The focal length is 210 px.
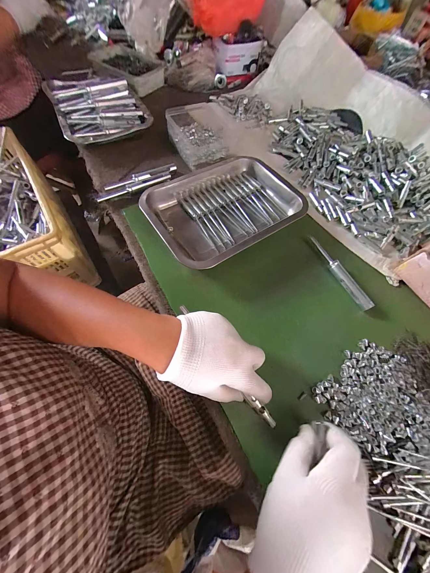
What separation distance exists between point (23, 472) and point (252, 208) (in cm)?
43.3

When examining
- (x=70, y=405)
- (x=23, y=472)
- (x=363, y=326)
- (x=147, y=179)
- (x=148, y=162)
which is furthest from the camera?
(x=148, y=162)

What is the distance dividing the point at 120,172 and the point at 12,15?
23.83 inches

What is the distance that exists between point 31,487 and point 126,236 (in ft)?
1.02

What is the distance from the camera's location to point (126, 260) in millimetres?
987

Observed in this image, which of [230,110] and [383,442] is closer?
[383,442]

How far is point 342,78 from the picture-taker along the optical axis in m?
0.54

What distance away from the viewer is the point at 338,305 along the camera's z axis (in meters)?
0.33

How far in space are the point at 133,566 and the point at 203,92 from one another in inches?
38.38

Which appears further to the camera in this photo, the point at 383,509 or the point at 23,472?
the point at 383,509

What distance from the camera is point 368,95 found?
0.54 metres

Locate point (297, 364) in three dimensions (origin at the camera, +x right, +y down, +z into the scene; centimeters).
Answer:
(11.1, 10.6, 28.7)

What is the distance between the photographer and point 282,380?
0.28 meters

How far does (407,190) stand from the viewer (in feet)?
1.36

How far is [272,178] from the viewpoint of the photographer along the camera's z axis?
1.322 feet

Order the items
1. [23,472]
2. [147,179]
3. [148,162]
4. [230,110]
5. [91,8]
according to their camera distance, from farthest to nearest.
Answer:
[91,8] > [230,110] > [148,162] > [147,179] > [23,472]

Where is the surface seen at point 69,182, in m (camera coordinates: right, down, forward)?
(-0.757, -0.541, 1.099)

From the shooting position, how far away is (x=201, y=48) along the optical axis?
22.57 inches

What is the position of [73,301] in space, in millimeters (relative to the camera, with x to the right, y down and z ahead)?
(-168, 18, 251)

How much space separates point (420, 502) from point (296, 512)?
0.536 ft

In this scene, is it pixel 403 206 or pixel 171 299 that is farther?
pixel 403 206

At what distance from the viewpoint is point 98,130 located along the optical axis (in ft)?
1.45

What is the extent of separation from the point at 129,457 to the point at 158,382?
0.10m
